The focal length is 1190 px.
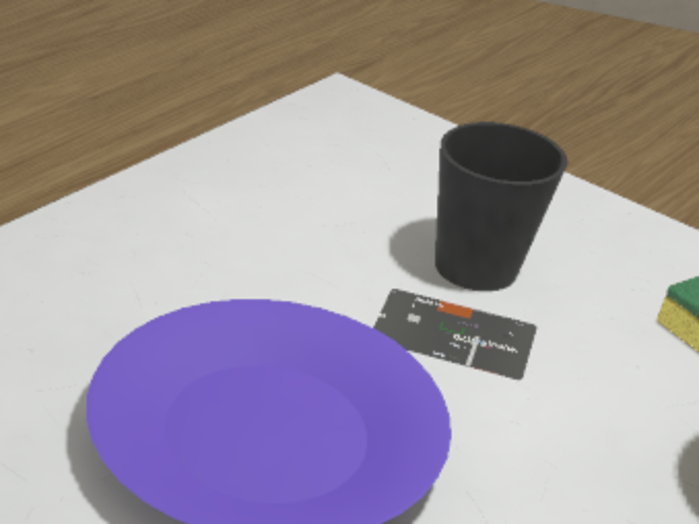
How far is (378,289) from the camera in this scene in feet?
2.317

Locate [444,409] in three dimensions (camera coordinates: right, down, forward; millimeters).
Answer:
(46, 73, 593)

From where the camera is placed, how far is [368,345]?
63.3 cm

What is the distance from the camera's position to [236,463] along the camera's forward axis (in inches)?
22.18

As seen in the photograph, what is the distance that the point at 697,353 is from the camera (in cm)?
69.2

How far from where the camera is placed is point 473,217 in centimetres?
68.5

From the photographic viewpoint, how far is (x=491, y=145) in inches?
28.63

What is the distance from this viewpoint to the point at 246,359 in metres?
0.627

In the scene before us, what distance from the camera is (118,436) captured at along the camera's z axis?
552mm

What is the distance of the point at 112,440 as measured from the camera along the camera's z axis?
0.547m
